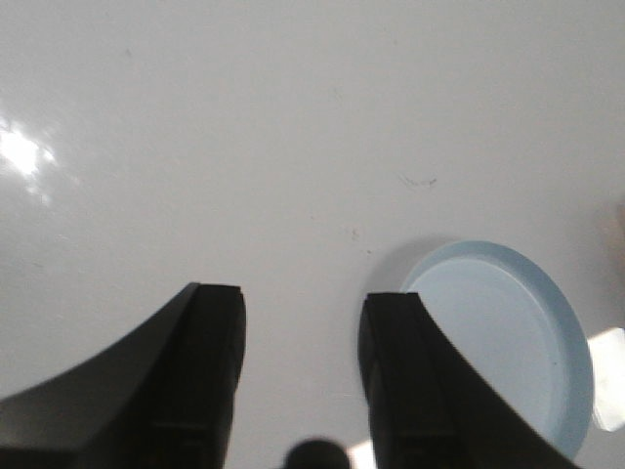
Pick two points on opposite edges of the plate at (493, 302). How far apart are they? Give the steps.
Real span ≈ 17.9 cm
Edge pixels: (442, 247), (591, 407)
Apparent span = √((591 − 442)² + (407 − 247)²) = 219 px
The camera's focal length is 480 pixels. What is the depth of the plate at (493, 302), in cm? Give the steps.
Depth = focal length × real span / apparent span = 480 × 17.9 / 219 = 39.2 cm
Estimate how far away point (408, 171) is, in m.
0.41
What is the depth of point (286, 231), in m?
0.36
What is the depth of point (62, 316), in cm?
29.5
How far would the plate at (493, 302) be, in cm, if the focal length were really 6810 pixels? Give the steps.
Depth = focal length × real span / apparent span = 6810 × 17.9 / 219 = 556.6 cm
